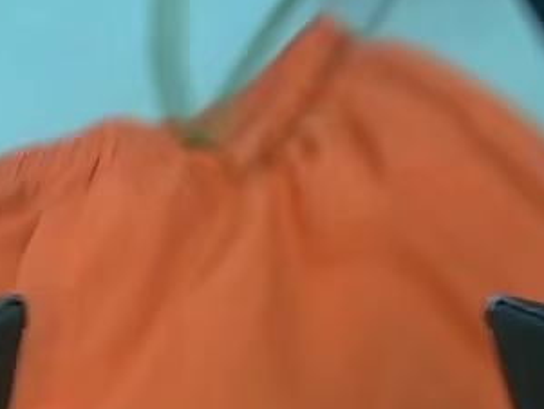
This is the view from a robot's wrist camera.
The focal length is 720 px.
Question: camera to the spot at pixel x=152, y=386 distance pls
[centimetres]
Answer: 24.3

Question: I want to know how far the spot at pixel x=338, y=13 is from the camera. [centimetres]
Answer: 39.4

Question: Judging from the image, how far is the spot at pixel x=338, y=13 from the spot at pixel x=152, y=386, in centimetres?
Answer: 23.4

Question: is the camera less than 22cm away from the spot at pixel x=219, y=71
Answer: no

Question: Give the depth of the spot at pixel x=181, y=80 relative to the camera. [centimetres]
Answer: 37.7

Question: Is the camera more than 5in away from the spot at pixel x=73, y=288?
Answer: yes

